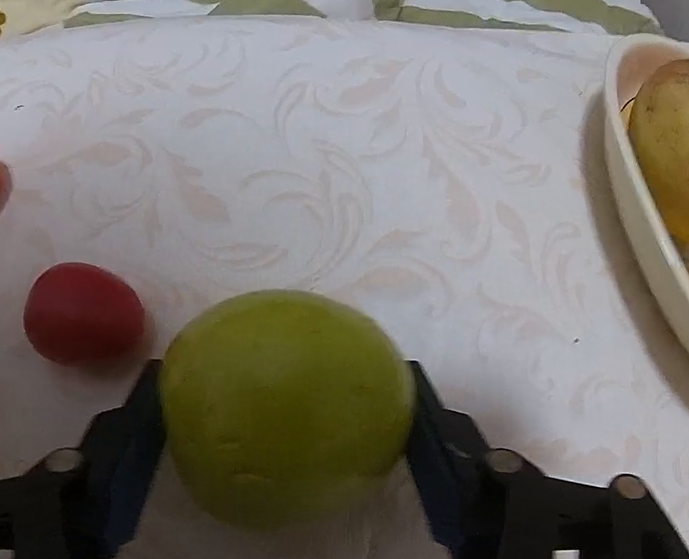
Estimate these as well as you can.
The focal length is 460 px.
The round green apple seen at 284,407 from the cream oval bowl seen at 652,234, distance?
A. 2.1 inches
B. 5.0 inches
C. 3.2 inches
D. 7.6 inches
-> B. 5.0 inches
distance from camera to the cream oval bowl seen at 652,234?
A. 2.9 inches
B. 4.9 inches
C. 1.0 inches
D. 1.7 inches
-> B. 4.9 inches
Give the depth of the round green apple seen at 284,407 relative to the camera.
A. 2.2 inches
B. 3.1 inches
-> B. 3.1 inches
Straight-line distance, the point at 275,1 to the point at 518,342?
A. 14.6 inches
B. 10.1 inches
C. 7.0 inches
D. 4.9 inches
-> A. 14.6 inches
